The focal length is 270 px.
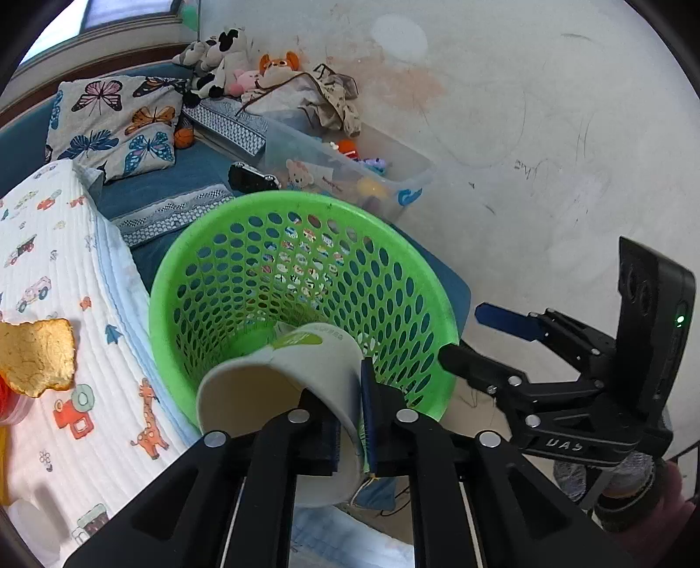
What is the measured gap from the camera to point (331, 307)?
0.392 m

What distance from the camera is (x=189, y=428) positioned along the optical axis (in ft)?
0.408

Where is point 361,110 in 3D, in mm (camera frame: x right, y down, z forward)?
(38, -598, 712)

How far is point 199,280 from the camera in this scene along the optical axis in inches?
8.91

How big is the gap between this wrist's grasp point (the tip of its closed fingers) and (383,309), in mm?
207

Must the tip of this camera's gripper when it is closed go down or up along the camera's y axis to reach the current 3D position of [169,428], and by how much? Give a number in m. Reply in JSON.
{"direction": "down", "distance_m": 0.043}

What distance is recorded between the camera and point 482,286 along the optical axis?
81.9 centimetres

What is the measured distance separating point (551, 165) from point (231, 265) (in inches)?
30.50

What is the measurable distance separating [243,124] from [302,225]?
0.699 meters

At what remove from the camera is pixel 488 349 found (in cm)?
94.1

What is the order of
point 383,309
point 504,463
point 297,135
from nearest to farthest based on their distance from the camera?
1. point 504,463
2. point 383,309
3. point 297,135

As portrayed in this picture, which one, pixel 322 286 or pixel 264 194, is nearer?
pixel 264 194

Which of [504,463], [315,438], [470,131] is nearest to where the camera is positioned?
[504,463]

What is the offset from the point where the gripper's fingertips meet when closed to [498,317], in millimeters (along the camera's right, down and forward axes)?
(117, -19, 56)

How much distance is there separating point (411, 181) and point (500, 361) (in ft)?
2.591

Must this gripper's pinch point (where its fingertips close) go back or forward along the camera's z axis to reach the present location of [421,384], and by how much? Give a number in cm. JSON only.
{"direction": "forward", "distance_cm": 10.5}

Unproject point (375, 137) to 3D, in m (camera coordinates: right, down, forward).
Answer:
(0.082, -0.498, 0.730)

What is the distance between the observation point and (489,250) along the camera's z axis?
0.747m

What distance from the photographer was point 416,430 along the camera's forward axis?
72mm

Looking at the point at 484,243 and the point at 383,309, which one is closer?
the point at 383,309

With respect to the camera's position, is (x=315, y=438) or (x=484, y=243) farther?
(x=484, y=243)

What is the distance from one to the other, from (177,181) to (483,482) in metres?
0.945

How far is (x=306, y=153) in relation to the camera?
57.7 cm

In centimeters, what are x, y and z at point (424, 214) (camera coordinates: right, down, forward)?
(23.8, -26.4, 80.7)

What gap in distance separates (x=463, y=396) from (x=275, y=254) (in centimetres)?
100.1

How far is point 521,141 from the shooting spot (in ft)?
1.699

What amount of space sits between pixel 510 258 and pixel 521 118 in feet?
1.395
